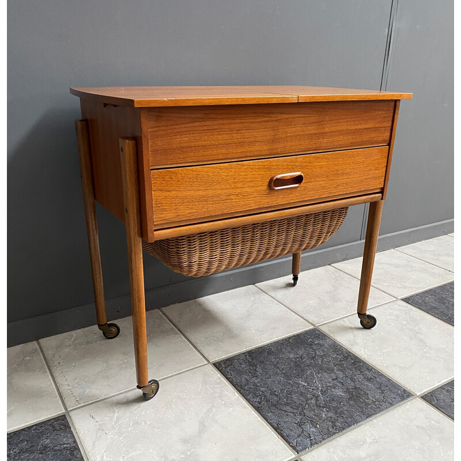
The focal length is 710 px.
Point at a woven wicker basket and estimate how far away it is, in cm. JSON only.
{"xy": [244, 244], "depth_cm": 159.0}
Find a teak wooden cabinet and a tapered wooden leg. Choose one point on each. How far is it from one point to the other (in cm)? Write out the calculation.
Teak wooden cabinet: pixel (229, 178), depth ≈ 140.7 cm
Tapered wooden leg: pixel (135, 263), depth ≈ 141.9 cm
Gap in the image plane ≈ 25.3 cm
Depth gap = 141.9 - 140.7 = 1.2 cm
Distance = sqrt(gap in the image plane^2 + depth gap^2) = sqrt(25.3^2 + 1.2^2) = 25.3 cm
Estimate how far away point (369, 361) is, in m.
1.673
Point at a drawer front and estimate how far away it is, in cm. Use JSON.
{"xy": [262, 129], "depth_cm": 141.5}
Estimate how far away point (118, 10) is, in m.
1.613
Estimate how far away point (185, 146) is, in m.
1.342
